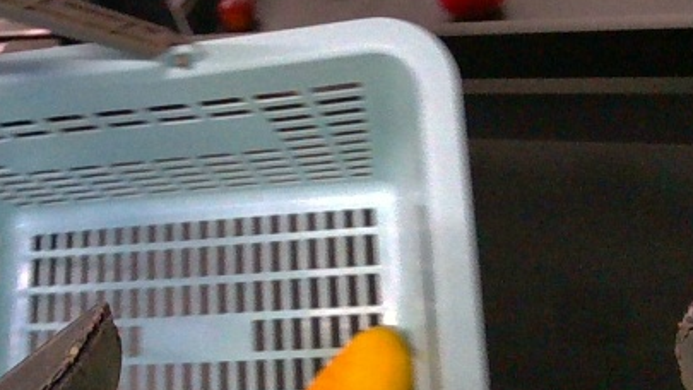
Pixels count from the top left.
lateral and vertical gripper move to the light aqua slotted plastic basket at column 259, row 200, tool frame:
59 millimetres left; 207 millimetres down
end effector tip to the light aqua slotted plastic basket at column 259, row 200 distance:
413 millimetres
